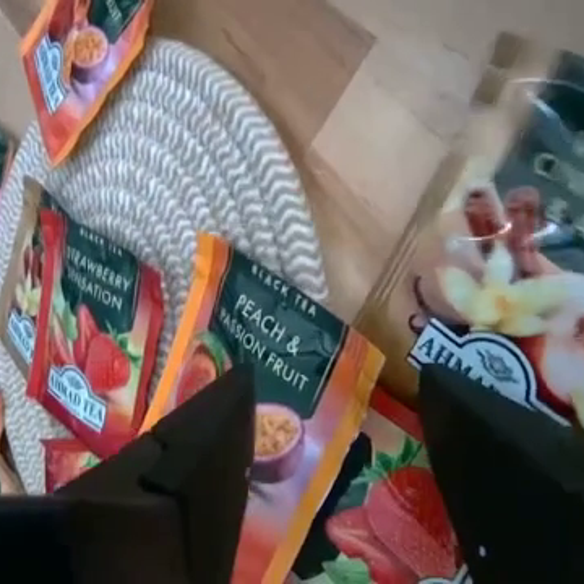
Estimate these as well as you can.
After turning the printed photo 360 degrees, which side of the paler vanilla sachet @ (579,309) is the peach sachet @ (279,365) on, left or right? Left
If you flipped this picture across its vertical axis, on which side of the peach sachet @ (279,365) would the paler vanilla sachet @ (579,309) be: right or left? Left
